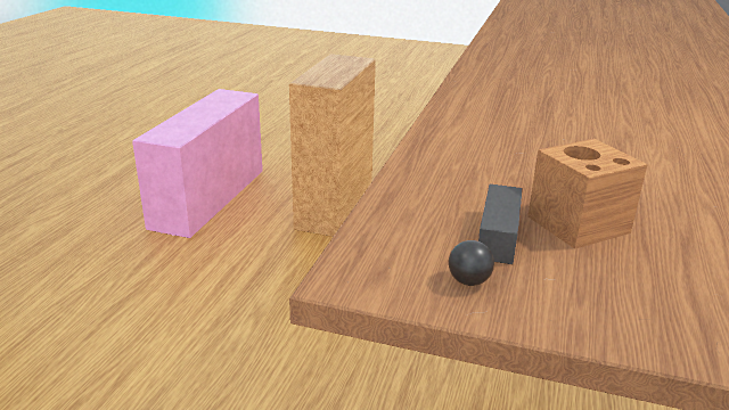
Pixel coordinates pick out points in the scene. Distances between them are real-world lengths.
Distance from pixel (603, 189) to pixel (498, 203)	98 millimeters
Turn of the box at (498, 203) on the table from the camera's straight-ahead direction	14°
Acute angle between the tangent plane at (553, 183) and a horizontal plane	90°
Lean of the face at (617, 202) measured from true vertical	0°
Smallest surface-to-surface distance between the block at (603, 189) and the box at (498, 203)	10 millimeters
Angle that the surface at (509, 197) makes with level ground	0°
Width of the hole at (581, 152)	36 millimeters
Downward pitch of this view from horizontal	28°
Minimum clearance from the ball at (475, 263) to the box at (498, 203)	19 millimeters
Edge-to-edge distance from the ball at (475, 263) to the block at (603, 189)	106 millimeters
